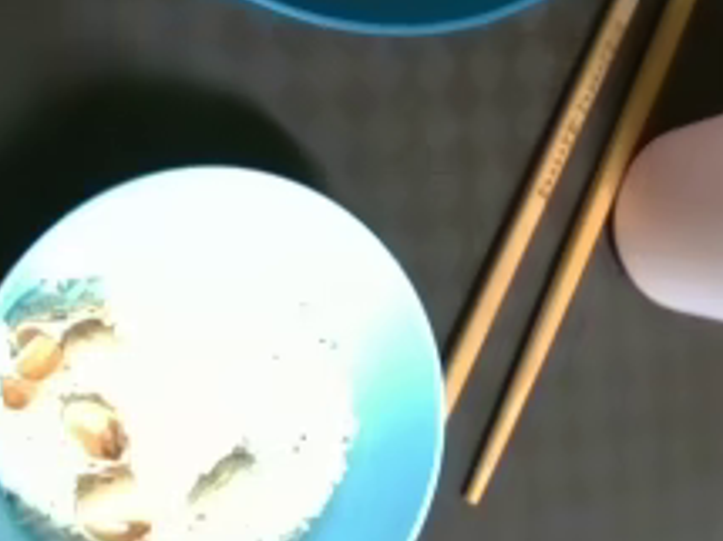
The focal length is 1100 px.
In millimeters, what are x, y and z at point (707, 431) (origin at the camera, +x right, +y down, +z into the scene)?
(112, 54, 382)

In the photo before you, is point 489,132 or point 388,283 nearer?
point 388,283

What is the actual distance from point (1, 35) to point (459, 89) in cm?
13.6

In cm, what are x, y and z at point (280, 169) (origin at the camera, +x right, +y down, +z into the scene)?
(-2.3, -2.8, 30.5)

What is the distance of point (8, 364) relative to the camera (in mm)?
255

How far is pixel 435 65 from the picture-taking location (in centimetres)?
33.0

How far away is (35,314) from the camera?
259mm

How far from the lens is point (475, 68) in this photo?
0.337 m

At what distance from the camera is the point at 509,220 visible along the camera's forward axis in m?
0.343

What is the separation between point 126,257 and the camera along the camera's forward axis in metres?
0.266

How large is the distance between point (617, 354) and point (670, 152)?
0.214 feet

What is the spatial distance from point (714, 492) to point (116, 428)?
0.214 meters

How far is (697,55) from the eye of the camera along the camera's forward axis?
0.379 m

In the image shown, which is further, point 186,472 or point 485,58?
point 485,58

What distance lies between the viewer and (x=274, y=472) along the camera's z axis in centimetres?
28.5

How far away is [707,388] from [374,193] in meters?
0.140

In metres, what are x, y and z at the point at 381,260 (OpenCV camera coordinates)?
(0.004, -0.002, 0.269)

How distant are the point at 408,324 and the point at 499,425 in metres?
0.076

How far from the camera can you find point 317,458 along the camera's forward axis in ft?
0.949

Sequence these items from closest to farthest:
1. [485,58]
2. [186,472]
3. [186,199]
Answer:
1. [186,199]
2. [186,472]
3. [485,58]

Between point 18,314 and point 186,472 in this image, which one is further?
point 186,472

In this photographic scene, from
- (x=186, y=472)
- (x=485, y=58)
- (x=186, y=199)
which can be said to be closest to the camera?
(x=186, y=199)

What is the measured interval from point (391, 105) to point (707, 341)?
0.139m
